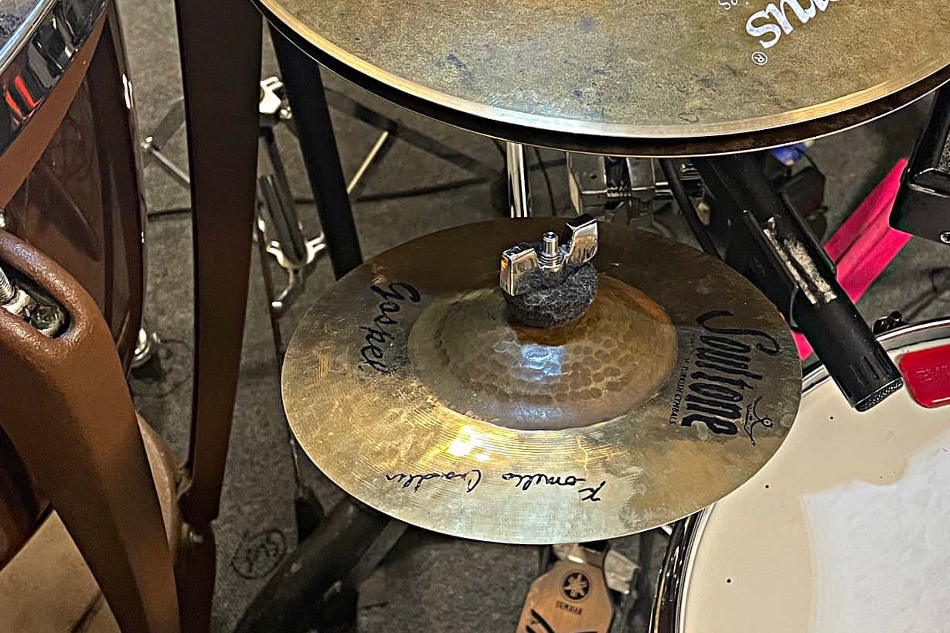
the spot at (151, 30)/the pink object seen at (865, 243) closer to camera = The pink object seen at (865, 243).
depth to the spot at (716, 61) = 60.4 cm.
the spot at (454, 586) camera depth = 93.4 cm.
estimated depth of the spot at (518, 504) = 64.5 cm.
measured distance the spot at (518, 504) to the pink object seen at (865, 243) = 38.0 cm.
